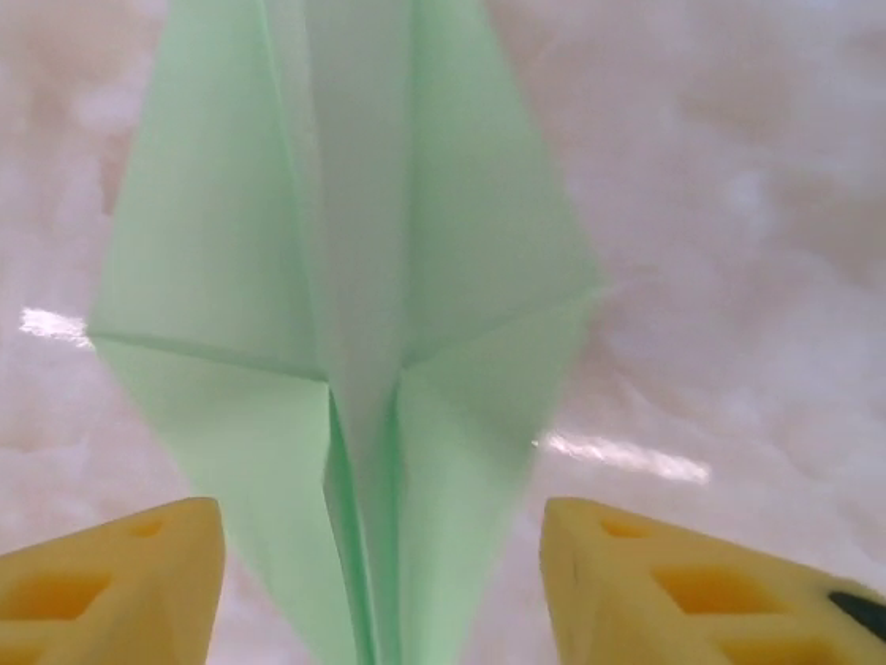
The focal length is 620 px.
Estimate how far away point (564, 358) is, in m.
0.15
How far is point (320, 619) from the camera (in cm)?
14.3
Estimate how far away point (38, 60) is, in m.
0.15
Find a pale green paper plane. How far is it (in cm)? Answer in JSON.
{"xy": [350, 288], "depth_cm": 14.7}
